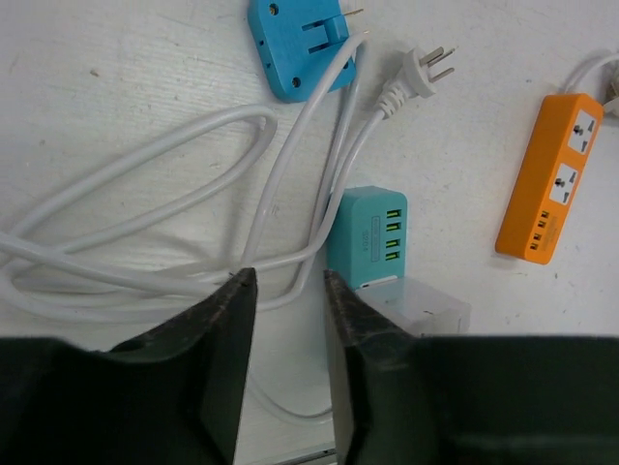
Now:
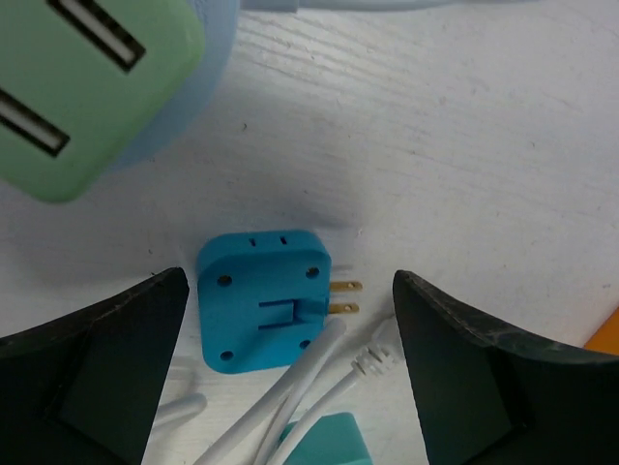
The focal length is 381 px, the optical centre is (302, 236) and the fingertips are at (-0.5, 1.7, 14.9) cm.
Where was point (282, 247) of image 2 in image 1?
out of view
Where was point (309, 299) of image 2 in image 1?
[333, 21]
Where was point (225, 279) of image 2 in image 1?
[273, 8]
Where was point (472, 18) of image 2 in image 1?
out of view
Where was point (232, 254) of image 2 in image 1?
out of view
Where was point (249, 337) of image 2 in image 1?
[305, 61]
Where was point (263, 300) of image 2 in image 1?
[304, 24]
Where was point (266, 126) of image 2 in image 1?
out of view
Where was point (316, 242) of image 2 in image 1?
out of view
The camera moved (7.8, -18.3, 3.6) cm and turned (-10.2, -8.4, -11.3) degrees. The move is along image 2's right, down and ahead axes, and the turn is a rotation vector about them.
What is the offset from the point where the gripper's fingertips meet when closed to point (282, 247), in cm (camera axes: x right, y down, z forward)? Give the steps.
Match in image 1: out of view, so can't triangulate
Estimated depth ≈ 15.3 cm
Right of the camera = (x − centre x) × depth ÷ focal length = (282 − 302) × 15.3 ÷ 381 = -0.8 cm
Down from the camera = (y − centre y) × depth ÷ focal length = (247 − 236) × 15.3 ÷ 381 = 0.4 cm
From the fingertips = (right, down, depth) − fingertips = (-0.8, 0.4, 15.3) − (-0.5, 1.7, 14.9) = (-0.3, -1.3, 0.4) cm
Would the fingertips close on that exact spot? maybe
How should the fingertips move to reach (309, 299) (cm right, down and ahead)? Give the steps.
Match in image 1: (333, 21)
Lens distortion: small
Corrected for the turn = (333, 21) rotated by (10.2, 8.4, 11.3) degrees = (455, -70)
Disparity in y = -70 − 299 = -369 px
Pixels from centre = -70 − 236 = -306 px
Depth = (focal length × move down − pixels from centre × move ahead) ÷ disparity = (381 × (-18.3) − (-306) × 3.6) ÷ (-369) = (-6972.3 − (-1101.6)) ÷ (-369) = -5870.7 ÷ (-369) = 15.9 cm
Right of the camera = (x − centre x) × depth ÷ focal length = (309 − 302) × 15.9 ÷ 381 = 0.3 cm
Down from the camera = (y − centre y) × depth ÷ focal length = (299 − 236) × 15.9 ÷ 381 = 2.6 cm
From the fingertips = (right, down, depth) − fingertips = (0.3, 2.6, 15.9) − (-0.5, 1.7, 14.9) = (0.8, 0.9, 1.0) cm
Would the fingertips close on that exact spot? maybe
